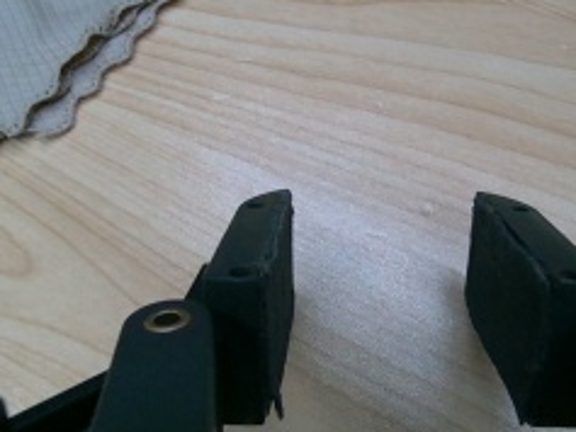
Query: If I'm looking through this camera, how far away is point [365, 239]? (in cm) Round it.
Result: about 12 centimetres
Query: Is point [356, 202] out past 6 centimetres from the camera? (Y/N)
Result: Y
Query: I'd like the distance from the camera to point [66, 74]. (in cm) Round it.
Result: about 16 centimetres
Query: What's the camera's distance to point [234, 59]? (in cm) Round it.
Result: about 15 centimetres
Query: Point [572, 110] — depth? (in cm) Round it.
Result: about 13 centimetres
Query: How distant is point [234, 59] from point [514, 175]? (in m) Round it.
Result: about 0.08 metres
